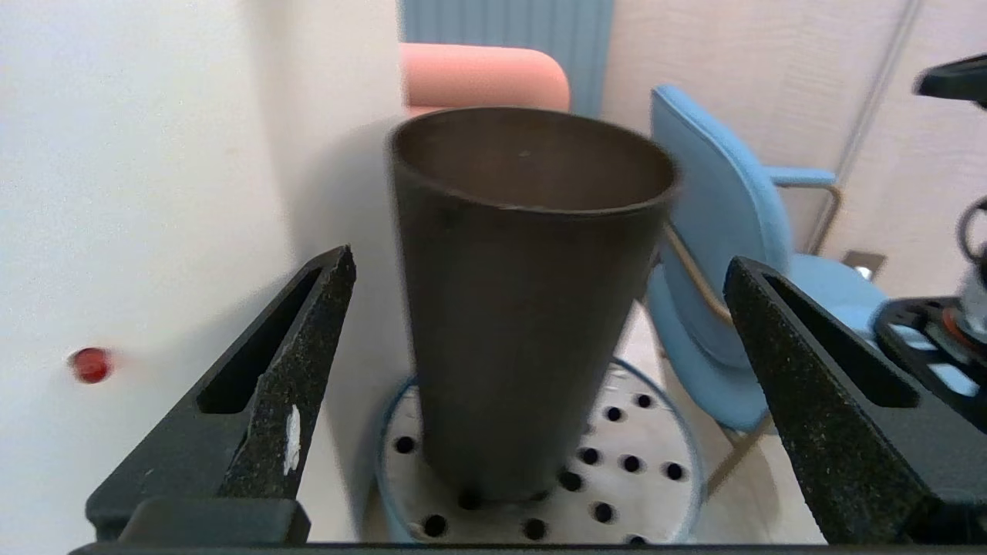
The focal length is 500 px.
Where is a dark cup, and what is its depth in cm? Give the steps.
Position in the image: (533, 187)
Endpoints: (528, 109), (560, 466)
Size in the image = √((560 − 528)² + (466 − 109)²) = 358 px
Actual size ≈ 12.6 cm
Depth = focal length × actual size ÷ size in the image = 500 × 12.6 ÷ 358 = 17.6 cm
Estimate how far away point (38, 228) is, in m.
0.10
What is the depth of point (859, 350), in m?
0.10
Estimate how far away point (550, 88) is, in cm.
108.3
